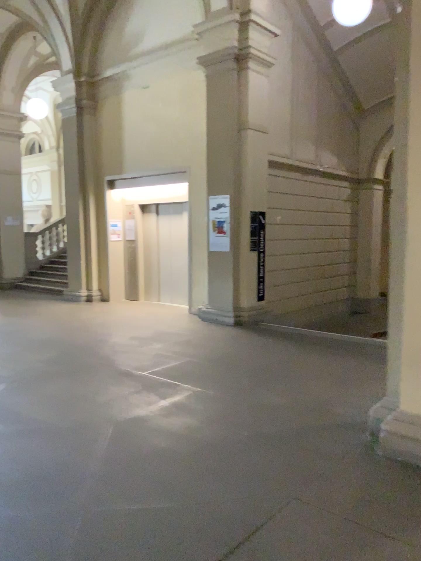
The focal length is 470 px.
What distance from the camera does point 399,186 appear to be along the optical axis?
3107 mm

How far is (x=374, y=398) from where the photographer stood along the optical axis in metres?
4.08

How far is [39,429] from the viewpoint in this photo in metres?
3.48

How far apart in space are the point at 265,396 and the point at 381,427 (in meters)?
1.22

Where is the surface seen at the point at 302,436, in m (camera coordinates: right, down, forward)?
(0.65, 1.12, 3.33)

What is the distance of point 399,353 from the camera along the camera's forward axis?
10.4 feet

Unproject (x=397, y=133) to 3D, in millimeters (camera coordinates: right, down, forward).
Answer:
(1260, -987, 3172)

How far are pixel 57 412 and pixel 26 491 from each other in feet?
3.93

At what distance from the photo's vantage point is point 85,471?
9.37 feet

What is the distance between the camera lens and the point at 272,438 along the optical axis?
3299 mm

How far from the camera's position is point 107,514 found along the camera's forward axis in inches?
95.3

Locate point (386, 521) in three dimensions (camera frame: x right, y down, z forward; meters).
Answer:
(0.88, 1.22, 2.34)

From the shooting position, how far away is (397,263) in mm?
3111

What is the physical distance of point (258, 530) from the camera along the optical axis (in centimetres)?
230

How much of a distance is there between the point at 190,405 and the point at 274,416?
713 mm

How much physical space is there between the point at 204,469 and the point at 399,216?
6.72 feet

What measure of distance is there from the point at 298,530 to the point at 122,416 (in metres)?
1.82
